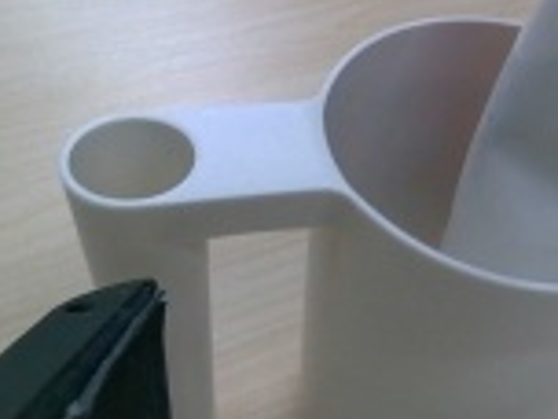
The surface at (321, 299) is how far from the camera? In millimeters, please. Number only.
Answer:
161
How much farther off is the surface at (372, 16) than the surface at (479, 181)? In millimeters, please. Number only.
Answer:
203
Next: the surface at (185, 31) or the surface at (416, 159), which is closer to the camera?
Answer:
surface at (416, 159)
